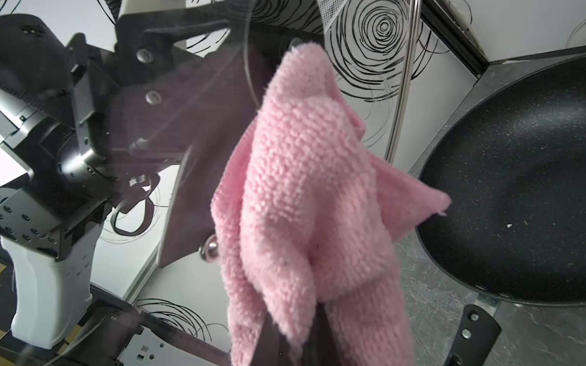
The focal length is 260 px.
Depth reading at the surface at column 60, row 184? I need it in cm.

19.4

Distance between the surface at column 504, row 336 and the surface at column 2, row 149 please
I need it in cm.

50.4

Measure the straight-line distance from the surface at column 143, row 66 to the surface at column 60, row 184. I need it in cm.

13.6

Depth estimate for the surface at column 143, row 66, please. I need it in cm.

12.2

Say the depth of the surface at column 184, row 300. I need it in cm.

72.9

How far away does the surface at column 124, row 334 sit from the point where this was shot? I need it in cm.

37.5

